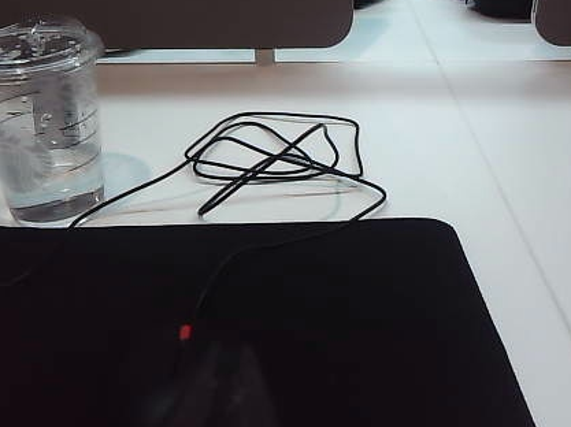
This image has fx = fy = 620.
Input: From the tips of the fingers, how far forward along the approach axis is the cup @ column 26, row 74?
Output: Around 0.271 m forward.
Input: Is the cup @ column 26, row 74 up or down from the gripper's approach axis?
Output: Go down.
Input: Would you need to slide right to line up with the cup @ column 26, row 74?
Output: no
